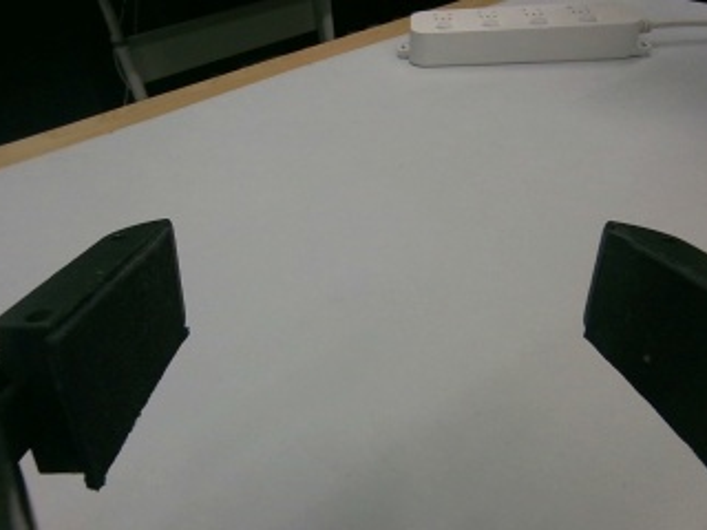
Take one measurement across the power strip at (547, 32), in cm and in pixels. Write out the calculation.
True span ≈ 20.7 cm
Endpoints: (411, 38), (645, 29)
Span in pixels = √((645 − 411)² + (38 − 29)²) = 234 px
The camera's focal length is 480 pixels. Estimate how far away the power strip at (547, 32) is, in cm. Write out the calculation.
Distance from the camera = focal length × true span ÷ span in pixels = 480 × 20.7 ÷ 234 = 42.5 cm
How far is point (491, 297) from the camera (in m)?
0.240
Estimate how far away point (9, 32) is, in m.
1.434
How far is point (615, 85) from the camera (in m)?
0.403
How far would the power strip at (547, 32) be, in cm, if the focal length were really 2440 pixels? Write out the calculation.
Distance from the camera = focal length × true span ÷ span in pixels = 2440 × 20.7 ÷ 234 = 215.8 cm
